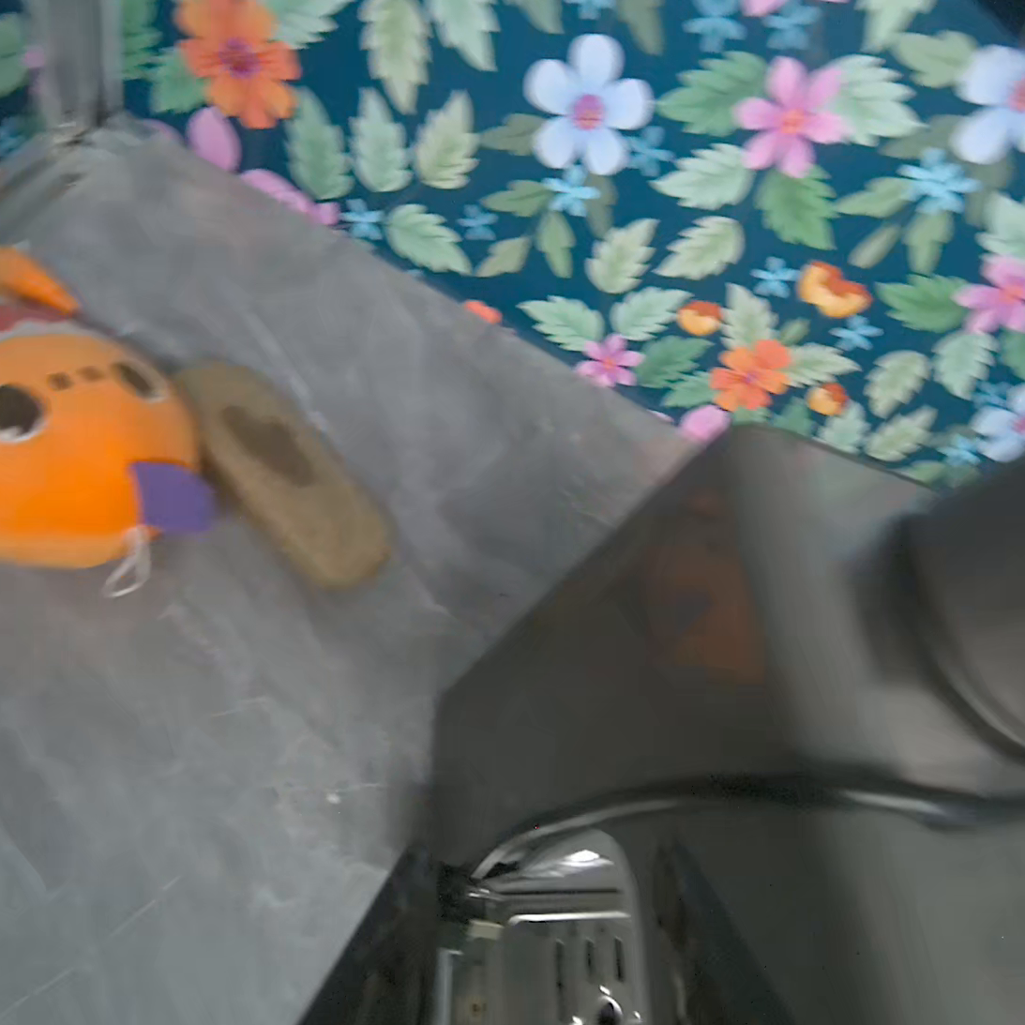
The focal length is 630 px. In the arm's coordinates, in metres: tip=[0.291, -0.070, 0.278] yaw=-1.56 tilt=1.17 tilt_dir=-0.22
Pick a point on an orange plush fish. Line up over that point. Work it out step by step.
Orange plush fish: at (26, 435)
Going straight down, the gripper lands at: (269, 971)
Offset right in the image: about -0.151 m
Offset up in the image: about 0.163 m
Image right, in the arm's axes = (cos(yaw), sin(yaw)) = (cos(-1.56), sin(-1.56)) = (0.011, -1.000)
Image up, in the arm's axes = (-sin(yaw), cos(yaw)) = (1.000, 0.011)
Move = offset right * image right + offset up * image up = -0.151 * (0.011, -1.000) + 0.163 * (1.000, 0.011) = (0.161, 0.153) m
Goal = tip + move = (0.291, -0.070) + (0.161, 0.153) = (0.452, 0.083) m
Distance to move = sqrt(0.161^2 + 0.153^2) = 0.222 m
Lined up already (within 0.02 m)? 0.222 >= 0.02, so no
